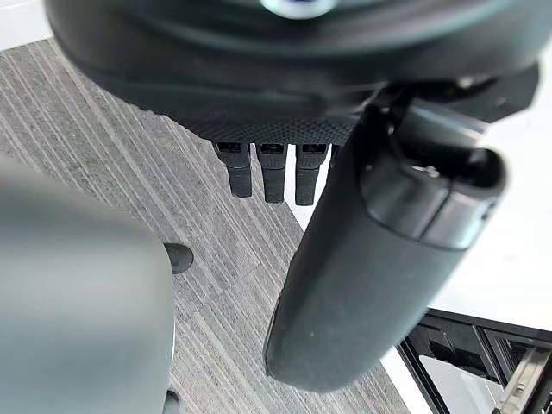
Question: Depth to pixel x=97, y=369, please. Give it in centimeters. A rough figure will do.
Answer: about 7 centimetres

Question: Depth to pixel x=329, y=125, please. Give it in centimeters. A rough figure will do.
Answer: about 8 centimetres

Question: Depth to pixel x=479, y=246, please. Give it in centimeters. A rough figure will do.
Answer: about 35 centimetres

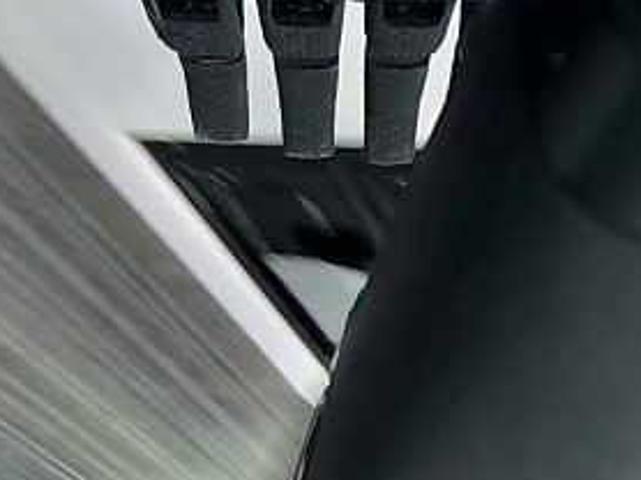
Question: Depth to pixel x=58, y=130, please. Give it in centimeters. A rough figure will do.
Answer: about 72 centimetres

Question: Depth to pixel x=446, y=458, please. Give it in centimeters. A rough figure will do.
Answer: about 6 centimetres

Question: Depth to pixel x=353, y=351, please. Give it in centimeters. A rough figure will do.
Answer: about 7 centimetres

